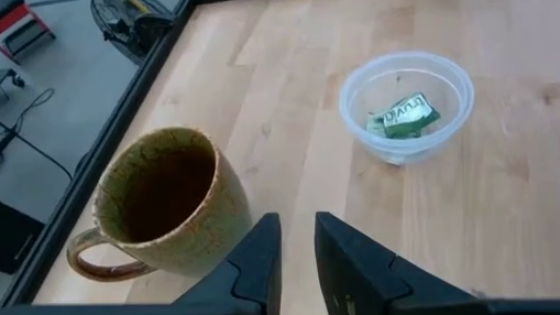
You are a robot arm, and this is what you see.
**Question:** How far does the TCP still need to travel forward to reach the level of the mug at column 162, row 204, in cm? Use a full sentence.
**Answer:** The approach depth from the fingertips to the mug at column 162, row 204 is about 17.9 centimetres.

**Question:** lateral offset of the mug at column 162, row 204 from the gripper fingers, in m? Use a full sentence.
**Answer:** The left/right displacement of the mug at column 162, row 204 relative to the tool tip is 0.097 metres to the left.

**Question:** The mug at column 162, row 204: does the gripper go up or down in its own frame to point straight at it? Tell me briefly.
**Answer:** The gripper should go down.

